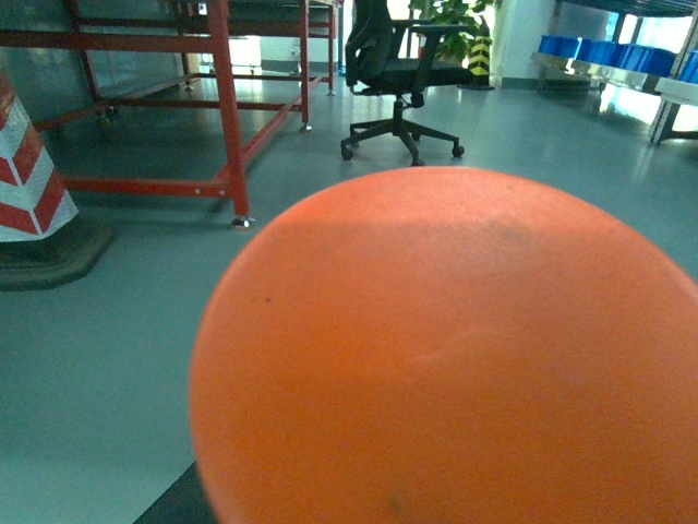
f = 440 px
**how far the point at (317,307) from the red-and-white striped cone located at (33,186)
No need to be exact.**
About 139cm apart.

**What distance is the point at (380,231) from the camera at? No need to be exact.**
I'd say 8cm.

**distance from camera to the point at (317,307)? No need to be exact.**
Estimated at 7cm.

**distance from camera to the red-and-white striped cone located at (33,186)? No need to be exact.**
The depth is 116cm.

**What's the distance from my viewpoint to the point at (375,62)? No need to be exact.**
The point at (375,62) sits about 191cm away.

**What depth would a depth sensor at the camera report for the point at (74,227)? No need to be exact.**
Estimated at 131cm.

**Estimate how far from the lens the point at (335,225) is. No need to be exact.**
About 8cm.

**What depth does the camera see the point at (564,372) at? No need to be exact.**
Looks like 6cm.

